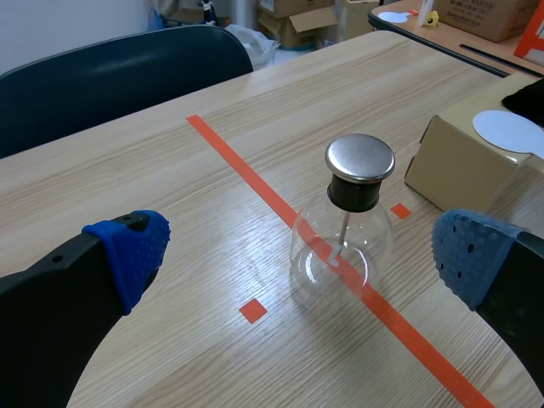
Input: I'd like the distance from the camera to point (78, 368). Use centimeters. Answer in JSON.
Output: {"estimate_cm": 8}
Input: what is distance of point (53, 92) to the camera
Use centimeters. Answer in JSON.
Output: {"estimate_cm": 49}
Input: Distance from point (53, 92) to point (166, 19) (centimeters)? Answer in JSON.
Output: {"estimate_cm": 168}
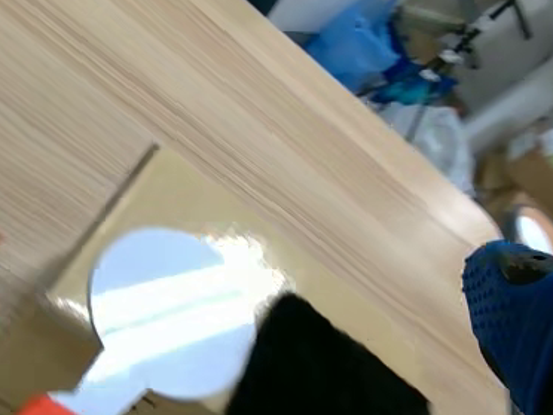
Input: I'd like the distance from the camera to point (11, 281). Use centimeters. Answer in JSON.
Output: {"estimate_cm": 30}
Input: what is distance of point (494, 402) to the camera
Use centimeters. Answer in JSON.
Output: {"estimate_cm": 49}
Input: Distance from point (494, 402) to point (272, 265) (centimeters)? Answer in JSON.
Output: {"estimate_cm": 33}
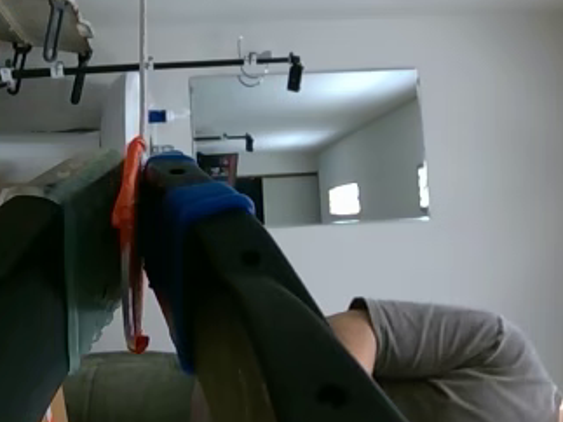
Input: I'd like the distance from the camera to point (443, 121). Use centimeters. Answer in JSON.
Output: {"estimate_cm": 262}
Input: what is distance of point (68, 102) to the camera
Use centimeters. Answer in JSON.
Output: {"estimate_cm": 235}
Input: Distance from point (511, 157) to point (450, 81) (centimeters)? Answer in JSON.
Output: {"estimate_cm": 36}
